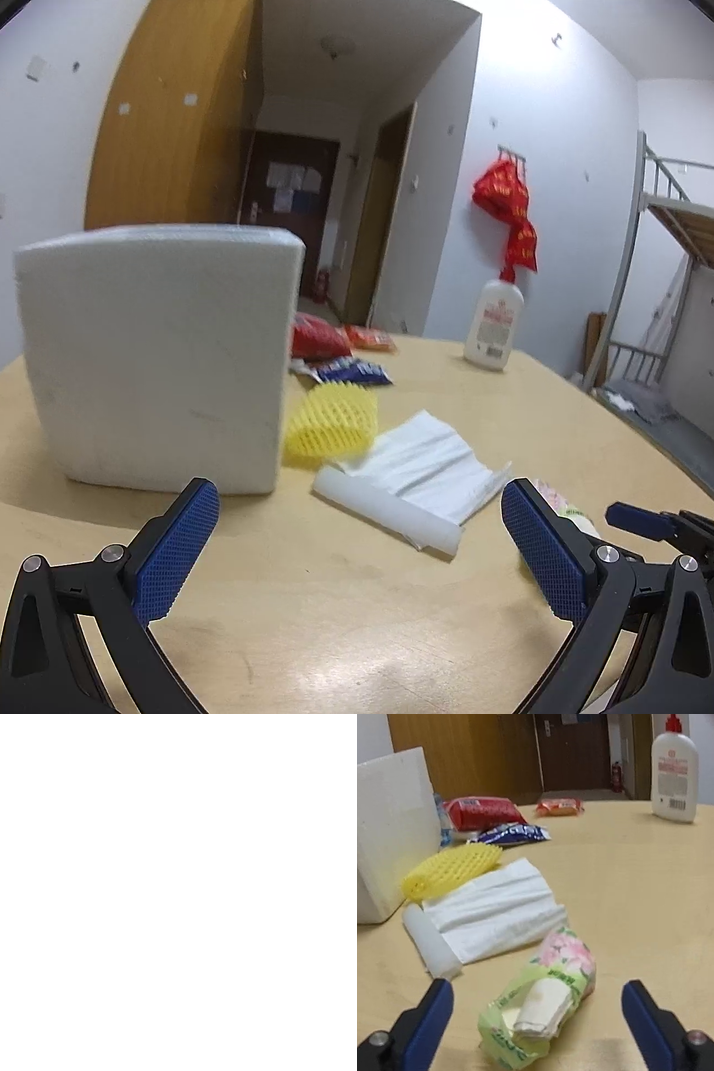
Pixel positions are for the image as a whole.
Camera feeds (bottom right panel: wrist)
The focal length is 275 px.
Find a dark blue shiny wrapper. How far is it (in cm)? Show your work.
Location: (514, 834)
Endpoints: (468, 841), (545, 829)
Apparent span = √((545 - 468)² + (841 - 829)²) = 78 px
True span ≈ 11.1 cm
Distance = focal length · true span / apparent span = 275 · 11.1 / 78 = 39.1 cm
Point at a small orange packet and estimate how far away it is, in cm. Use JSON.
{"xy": [559, 807], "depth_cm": 44.9}
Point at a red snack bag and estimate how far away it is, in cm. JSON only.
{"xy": [483, 812], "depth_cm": 39.0}
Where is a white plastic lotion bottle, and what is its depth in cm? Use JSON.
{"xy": [674, 785], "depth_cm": 35.8}
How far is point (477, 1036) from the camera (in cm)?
14.8
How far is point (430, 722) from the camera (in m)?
1.345
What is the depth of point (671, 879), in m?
0.256
